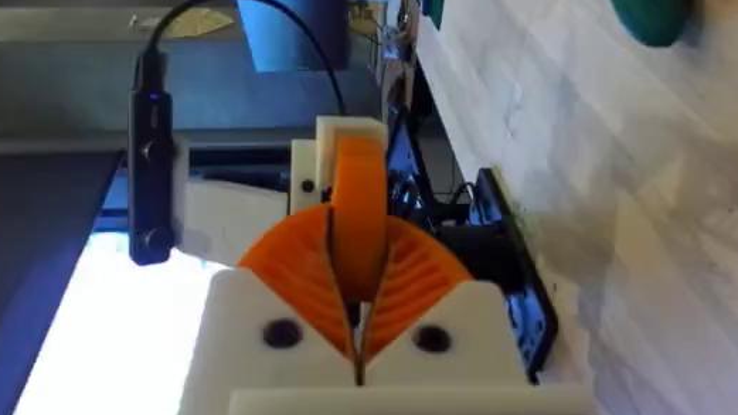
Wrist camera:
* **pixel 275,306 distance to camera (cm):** 15
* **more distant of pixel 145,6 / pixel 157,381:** pixel 145,6
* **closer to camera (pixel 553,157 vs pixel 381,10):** pixel 553,157
